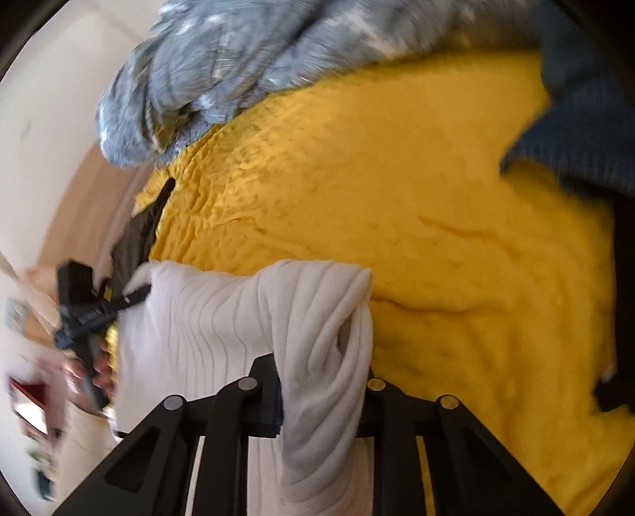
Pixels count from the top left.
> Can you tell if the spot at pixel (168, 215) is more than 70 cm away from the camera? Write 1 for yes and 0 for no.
0
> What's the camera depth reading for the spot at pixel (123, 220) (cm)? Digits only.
88.0
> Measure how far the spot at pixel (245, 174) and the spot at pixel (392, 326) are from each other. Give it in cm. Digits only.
25.5
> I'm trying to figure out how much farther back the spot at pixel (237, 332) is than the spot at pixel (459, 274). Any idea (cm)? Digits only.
3.0
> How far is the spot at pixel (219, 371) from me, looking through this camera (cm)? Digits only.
15.0
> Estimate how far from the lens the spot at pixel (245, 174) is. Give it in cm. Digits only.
28.4
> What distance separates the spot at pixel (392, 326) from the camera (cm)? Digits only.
12.6
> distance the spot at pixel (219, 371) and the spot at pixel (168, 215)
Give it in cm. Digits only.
32.8
